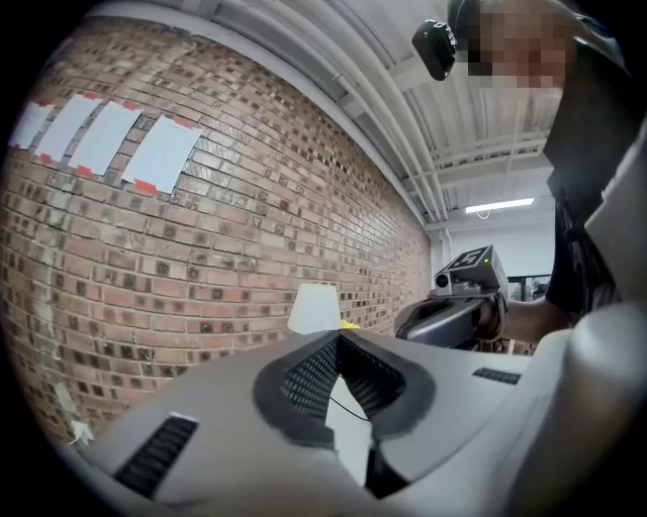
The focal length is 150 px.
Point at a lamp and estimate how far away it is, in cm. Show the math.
Pixel: (314, 307)
Edges: (292, 309), (339, 309)
Size in the image = 339 - 292 = 47 px
Actual size ≈ 17.2 cm
Depth = focal length × actual size / size in the image = 150 × 17.2 / 47 = 54.9 cm
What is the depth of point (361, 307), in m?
1.088
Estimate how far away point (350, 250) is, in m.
1.035
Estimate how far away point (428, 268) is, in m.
3.076
